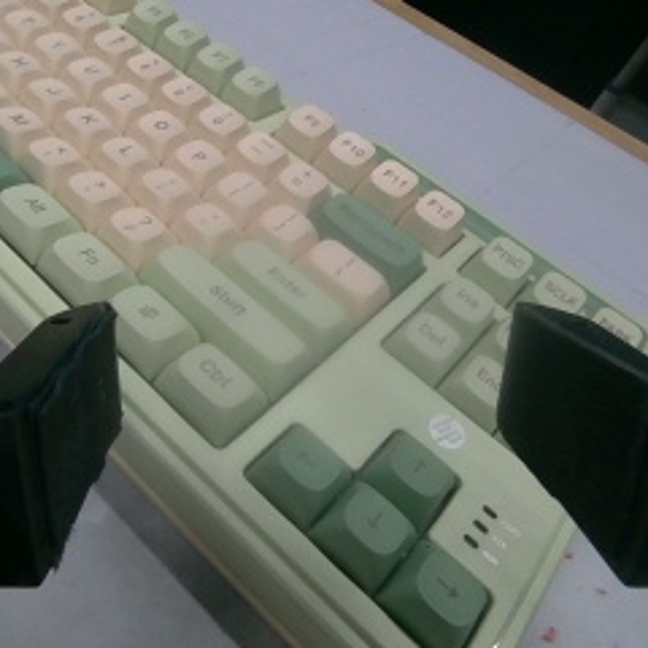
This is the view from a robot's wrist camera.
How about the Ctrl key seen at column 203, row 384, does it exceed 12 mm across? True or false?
True
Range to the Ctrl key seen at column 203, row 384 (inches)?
In camera coordinates, the Ctrl key seen at column 203, row 384 has a depth of 5.4 in.
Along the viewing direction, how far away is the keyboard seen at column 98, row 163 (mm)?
The z-distance from the camera to the keyboard seen at column 98, row 163 is 183 mm.
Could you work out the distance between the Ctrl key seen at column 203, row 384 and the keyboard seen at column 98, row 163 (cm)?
As the crow flies, the Ctrl key seen at column 203, row 384 to the keyboard seen at column 98, row 163 is 8.7 cm.
